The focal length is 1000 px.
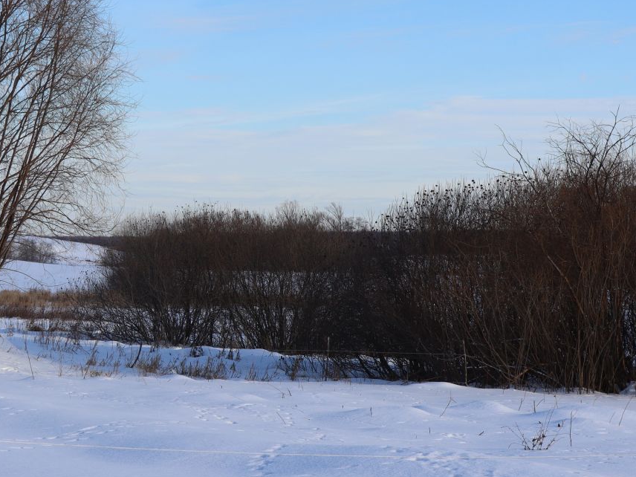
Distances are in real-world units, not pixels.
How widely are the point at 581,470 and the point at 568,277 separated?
8.47 metres

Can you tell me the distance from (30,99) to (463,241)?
1062cm

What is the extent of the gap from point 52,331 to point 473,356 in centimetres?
1737

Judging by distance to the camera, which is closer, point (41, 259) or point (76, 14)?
point (76, 14)

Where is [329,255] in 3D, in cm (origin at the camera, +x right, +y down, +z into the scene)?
(34, 52, 3082)

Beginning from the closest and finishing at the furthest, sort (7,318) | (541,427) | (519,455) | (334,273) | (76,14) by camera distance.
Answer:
1. (519,455)
2. (541,427)
3. (76,14)
4. (334,273)
5. (7,318)

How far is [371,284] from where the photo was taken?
986 inches

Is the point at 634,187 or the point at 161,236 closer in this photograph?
the point at 634,187

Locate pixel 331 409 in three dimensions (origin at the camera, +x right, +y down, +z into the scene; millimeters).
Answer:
(182, 2317, 13594)

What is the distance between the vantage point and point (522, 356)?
18.1m

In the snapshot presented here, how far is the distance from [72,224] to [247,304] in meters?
8.73

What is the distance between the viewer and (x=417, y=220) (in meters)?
24.3

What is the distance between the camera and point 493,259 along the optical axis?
1899 cm

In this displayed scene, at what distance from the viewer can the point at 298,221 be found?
3283 centimetres

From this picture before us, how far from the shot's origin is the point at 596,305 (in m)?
17.4

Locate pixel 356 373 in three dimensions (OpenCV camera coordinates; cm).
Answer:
(93, 330, 2459)

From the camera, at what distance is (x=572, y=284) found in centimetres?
1751

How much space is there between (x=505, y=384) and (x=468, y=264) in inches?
92.1

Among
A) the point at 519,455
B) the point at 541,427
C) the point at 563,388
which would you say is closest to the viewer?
the point at 519,455

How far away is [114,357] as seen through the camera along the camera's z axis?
1048 inches

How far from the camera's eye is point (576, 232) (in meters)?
17.6

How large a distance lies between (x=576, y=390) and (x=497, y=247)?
126 inches

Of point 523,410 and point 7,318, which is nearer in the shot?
point 523,410
